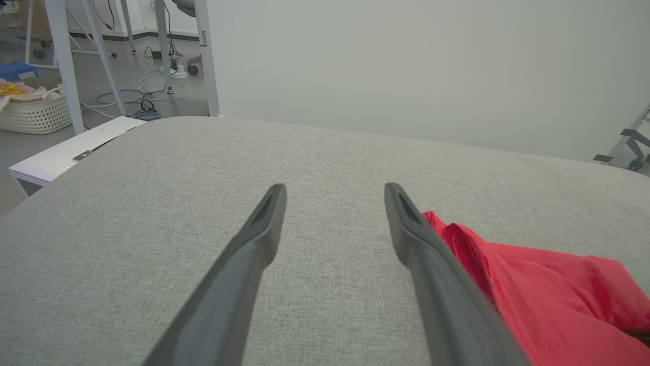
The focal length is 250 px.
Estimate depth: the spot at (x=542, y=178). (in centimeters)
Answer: 38.0 cm
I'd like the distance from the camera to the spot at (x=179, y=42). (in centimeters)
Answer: 242.8 cm
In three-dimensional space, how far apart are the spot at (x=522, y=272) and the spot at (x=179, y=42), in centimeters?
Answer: 308.7 cm
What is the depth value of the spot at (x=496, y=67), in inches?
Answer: 23.0 in
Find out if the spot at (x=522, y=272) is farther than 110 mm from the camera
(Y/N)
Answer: Y
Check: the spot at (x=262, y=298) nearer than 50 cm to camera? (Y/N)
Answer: Y
